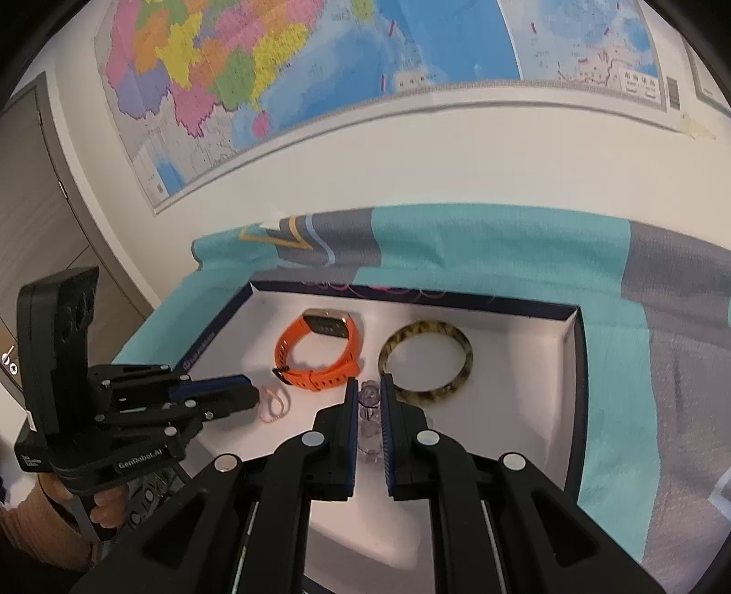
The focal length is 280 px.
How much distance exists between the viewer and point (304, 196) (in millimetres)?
314

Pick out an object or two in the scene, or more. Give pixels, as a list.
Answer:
- thin pink beaded bracelet [274,405]

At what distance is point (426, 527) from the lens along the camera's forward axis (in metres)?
0.107

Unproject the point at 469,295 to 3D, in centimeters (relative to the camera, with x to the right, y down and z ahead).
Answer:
(6.6, -1.3, 17.0)

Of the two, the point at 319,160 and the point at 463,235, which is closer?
the point at 463,235

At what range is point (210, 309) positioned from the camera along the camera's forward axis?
333mm

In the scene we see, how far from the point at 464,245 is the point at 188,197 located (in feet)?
1.621

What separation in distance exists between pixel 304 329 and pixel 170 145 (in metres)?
0.446

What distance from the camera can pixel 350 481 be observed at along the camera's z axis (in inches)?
2.56

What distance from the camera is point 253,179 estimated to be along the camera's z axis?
328 millimetres

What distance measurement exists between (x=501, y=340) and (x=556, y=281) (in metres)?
0.099

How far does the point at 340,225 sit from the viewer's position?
11.73 inches

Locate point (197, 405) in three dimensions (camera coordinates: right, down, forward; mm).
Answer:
(-99, 53, 136)

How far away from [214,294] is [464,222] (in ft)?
1.117

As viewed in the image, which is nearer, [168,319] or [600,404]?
[600,404]

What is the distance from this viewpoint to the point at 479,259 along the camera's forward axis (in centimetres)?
24.1

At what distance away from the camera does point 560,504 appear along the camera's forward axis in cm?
4.4

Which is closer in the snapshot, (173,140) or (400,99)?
(400,99)
